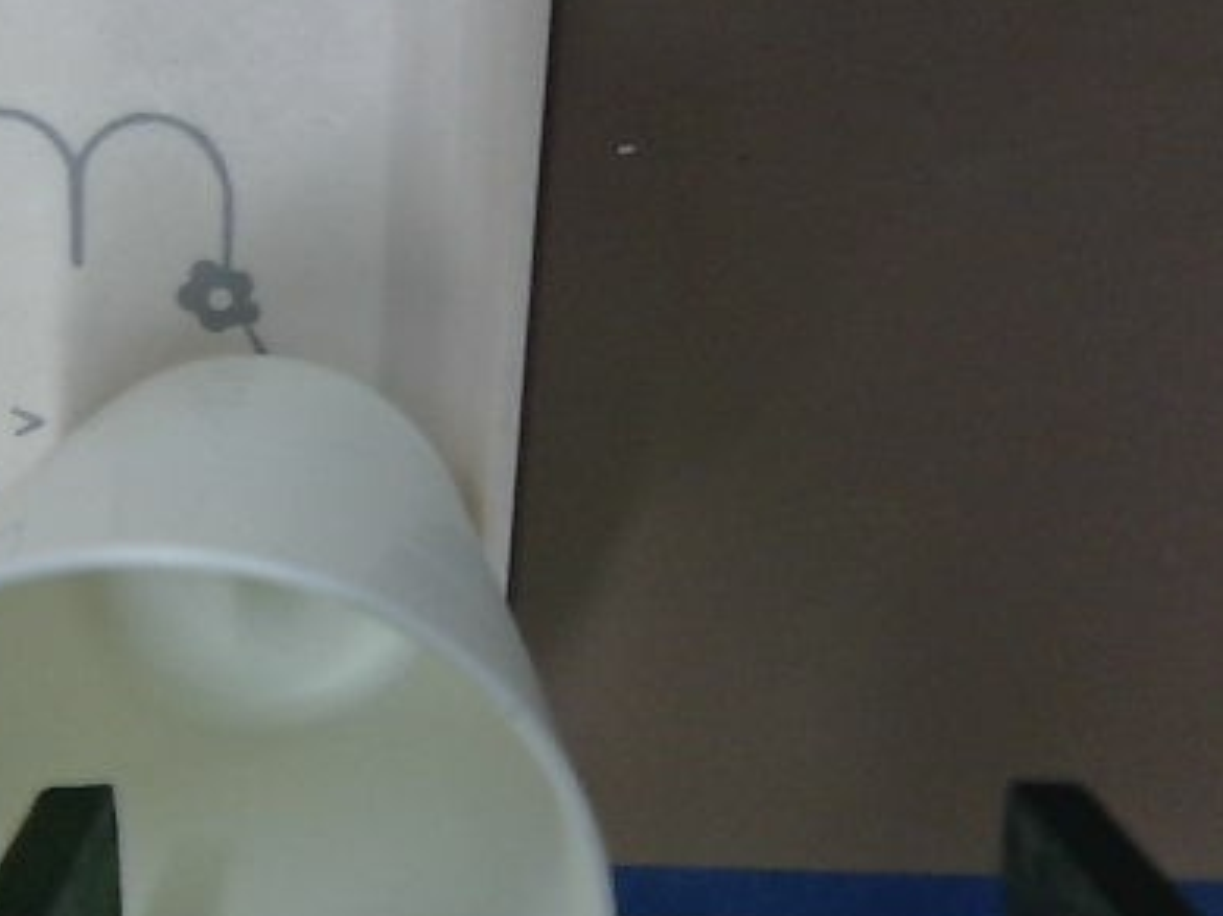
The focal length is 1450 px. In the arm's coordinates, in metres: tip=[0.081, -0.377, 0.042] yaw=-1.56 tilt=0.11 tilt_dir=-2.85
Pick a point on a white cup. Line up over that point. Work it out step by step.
White cup: at (236, 616)
Spot straight below the gripper: (539, 610)
Offset right in the picture ≈ -0.043 m
Offset up in the picture ≈ 0.001 m
Picture right, in the arm's axes = (cos(yaw), sin(yaw)) = (cos(-1.56), sin(-1.56)) = (0.011, -1.000)
Picture up, in the arm's axes = (-sin(yaw), cos(yaw)) = (1.000, 0.011)
Move = offset right × picture right + offset up × picture up = -0.043 × (0.011, -1.000) + 0.001 × (1.000, 0.011) = (0.001, 0.043) m
New position = tip + move = (0.081, -0.377) + (0.001, 0.043) = (0.082, -0.334) m
Distance to move = √(0.001² + 0.043²) = 0.043 m
Lined up already (within 0.02 m)? 0.043 ≥ 0.02, so no
